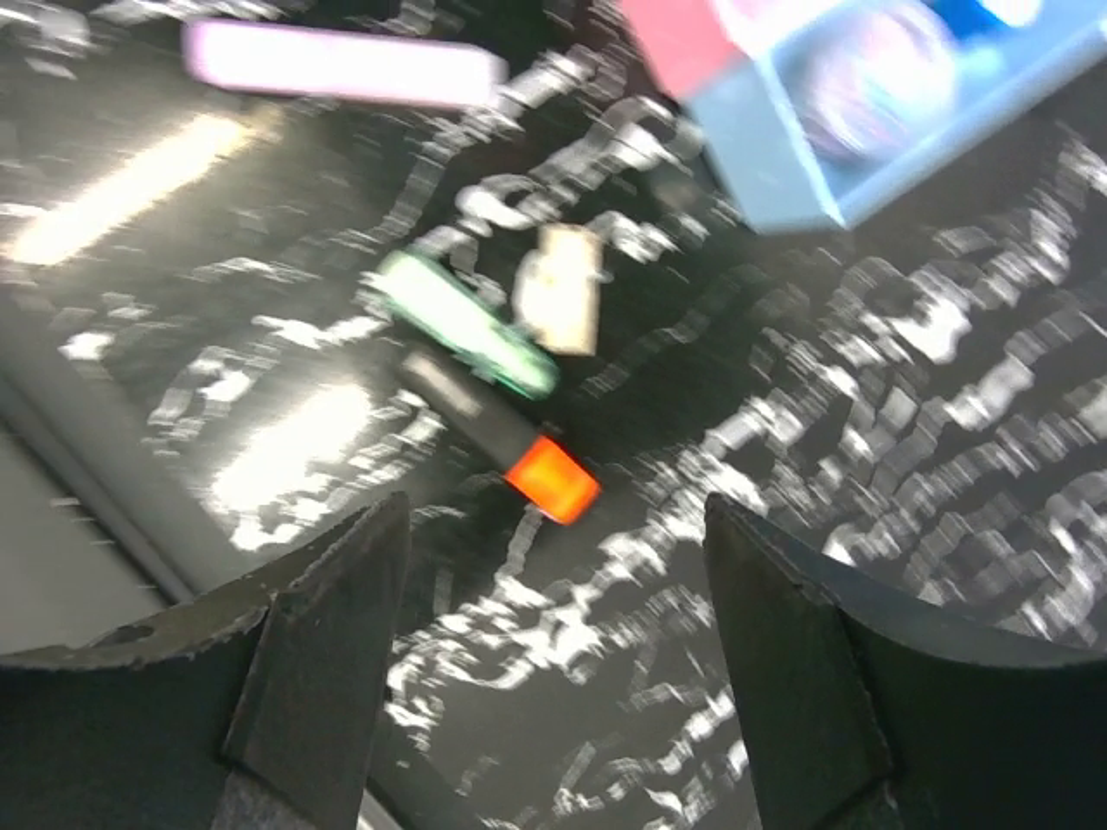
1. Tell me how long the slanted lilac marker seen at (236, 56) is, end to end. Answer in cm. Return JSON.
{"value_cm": 13.2}
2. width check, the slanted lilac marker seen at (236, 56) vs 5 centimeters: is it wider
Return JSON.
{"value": false}
